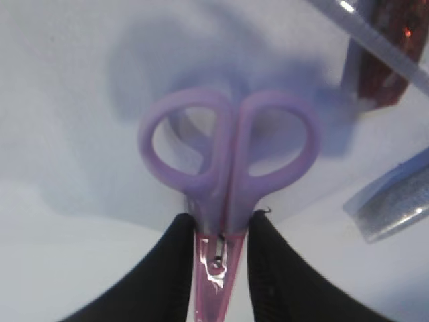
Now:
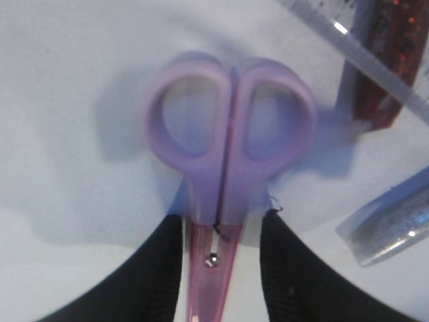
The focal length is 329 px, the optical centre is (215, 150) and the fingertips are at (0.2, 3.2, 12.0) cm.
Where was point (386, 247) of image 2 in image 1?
[392, 223]
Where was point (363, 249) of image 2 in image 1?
[369, 225]
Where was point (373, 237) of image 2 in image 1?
[379, 214]
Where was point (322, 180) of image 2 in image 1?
[327, 159]
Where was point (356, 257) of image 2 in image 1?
[362, 234]
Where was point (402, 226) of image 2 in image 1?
[408, 203]
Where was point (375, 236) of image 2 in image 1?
[381, 213]
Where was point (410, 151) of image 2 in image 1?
[416, 128]
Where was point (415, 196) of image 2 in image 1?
[422, 173]
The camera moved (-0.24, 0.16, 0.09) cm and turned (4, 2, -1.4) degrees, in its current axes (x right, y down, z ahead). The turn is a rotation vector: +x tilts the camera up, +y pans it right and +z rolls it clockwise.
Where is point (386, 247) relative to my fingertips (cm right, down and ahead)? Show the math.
In image 1: (392, 223)
Lens distortion: small
Without the rotation = (392, 223) rotated by (-4, -2, 1.4) degrees = (378, 250)
Parallax in x = 378 - 386 = -8 px, too small to triangulate
Depth ≈ 11.7 cm
Right of the camera = (x - centre x) * depth / focal length = (386 - 215) * 11.7 / 329 = 6.1 cm
Down from the camera = (y - centre y) * depth / focal length = (247 - 150) * 11.7 / 329 = 3.4 cm
Offset = (right, down, depth) - fingertips = (6.1, 3.4, 11.7) - (0.2, 3.2, 12.0) = (5.9, 0.2, -0.3) cm
Between the fingers? no
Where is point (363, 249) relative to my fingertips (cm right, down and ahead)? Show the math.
In image 1: (369, 225)
Lens distortion: small
Without the rotation = (369, 225) rotated by (-4, -2, 1.4) degrees = (356, 252)
Parallax in x = 356 - 363 = -7 px, too small to triangulate
Depth ≈ 12.2 cm
Right of the camera = (x - centre x) * depth / focal length = (363 - 215) * 12.2 / 329 = 5.5 cm
Down from the camera = (y - centre y) * depth / focal length = (249 - 150) * 12.2 / 329 = 3.7 cm
Offset = (right, down, depth) - fingertips = (5.5, 3.7, 12.2) - (0.2, 3.2, 12.0) = (5.3, 0.5, 0.2) cm
Between the fingers? no
